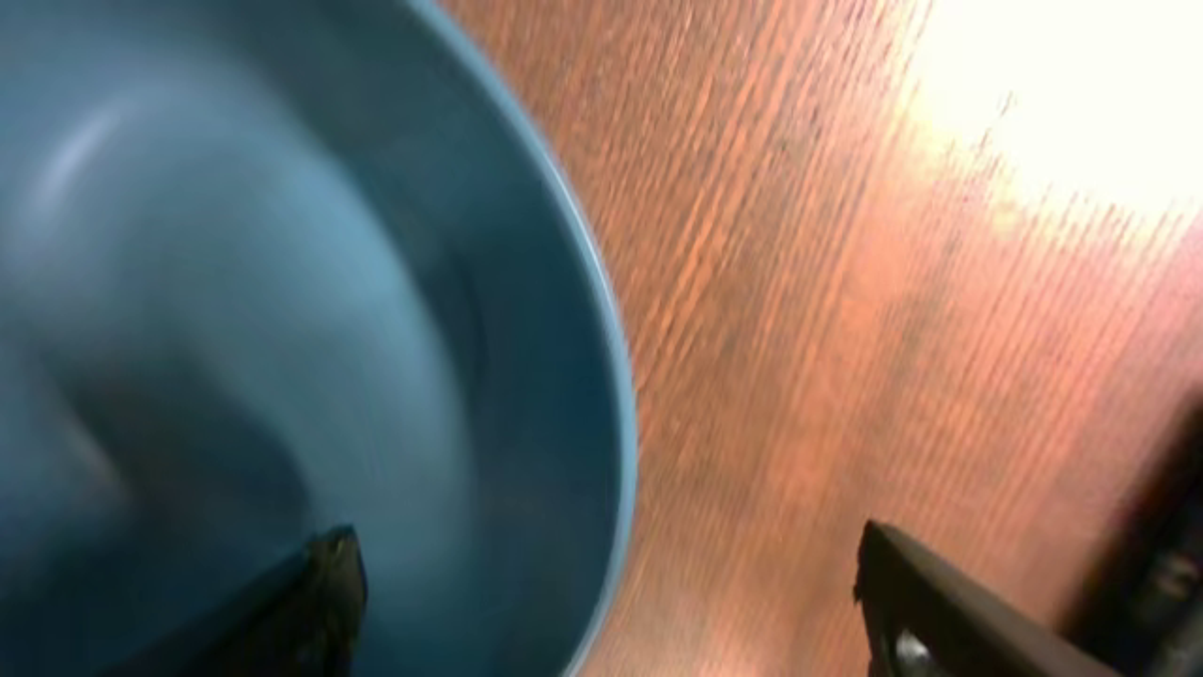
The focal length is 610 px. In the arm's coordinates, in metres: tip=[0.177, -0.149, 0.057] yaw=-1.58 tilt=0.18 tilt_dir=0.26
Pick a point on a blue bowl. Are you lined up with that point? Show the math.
Blue bowl: pixel (314, 354)
Spot straight below the gripper: (608, 413)
Offset right in the picture ≈ -0.074 m
Offset up in the picture ≈ 0.013 m
Picture right, in the arm's axes = (cos(yaw), sin(yaw)) = (cos(-1.58), sin(-1.58)) = (-0.009, -1.000)
Picture up, in the arm's axes = (-sin(yaw), cos(yaw)) = (1.000, -0.009)
Move = offset right × picture right + offset up × picture up = -0.074 × (-0.009, -1.000) + 0.013 × (1.000, -0.009) = (0.014, 0.074) m
Target = tip + move = (0.177, -0.149) + (0.014, 0.074) = (0.191, -0.075) m
Length of the move = √(0.014² + 0.074²) = 0.075 m
Lined up (within 0.02 m)? 0.075 ≥ 0.02, so no
